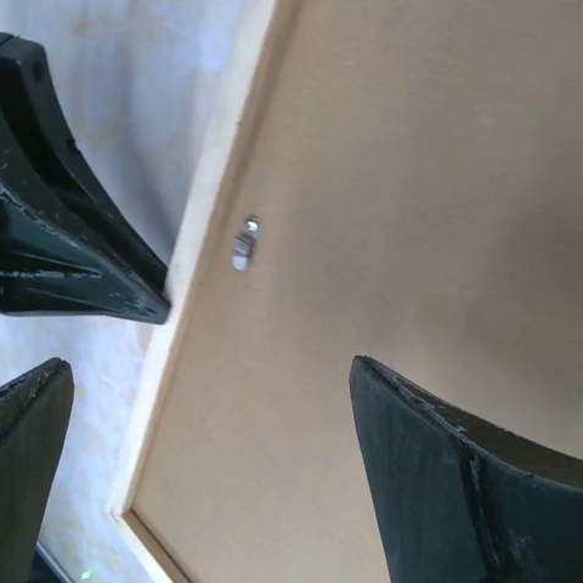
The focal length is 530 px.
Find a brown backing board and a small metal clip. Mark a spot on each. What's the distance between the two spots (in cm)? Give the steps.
Brown backing board: at (487, 181), depth ≈ 15.6 cm
Small metal clip: at (248, 236), depth ≈ 21.8 cm
Difference in the image plane ≈ 7.0 cm
Depth difference = 21.8 − 15.6 = 6.2 cm
Straight-line distance = √(difference in the image plane² + depth difference²) = √(7.0² + 6.2²) = 9.4 cm
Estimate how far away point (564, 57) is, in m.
0.14
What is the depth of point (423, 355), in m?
0.18
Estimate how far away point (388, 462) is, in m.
0.12
